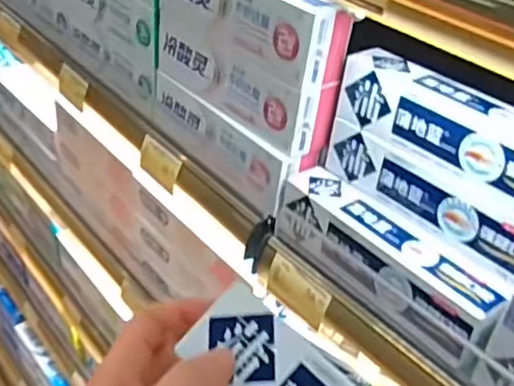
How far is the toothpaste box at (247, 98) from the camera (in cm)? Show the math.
Edge pixels: (157, 83), (329, 119)
True size ≈ 15.6 cm
Size in the image = √((329 − 157)² + (119 − 83)²) = 176 px
Focal length ≈ 600 px
Distance = focal length × true size / size in the image = 600 × 15.6 / 176 = 53.2 cm
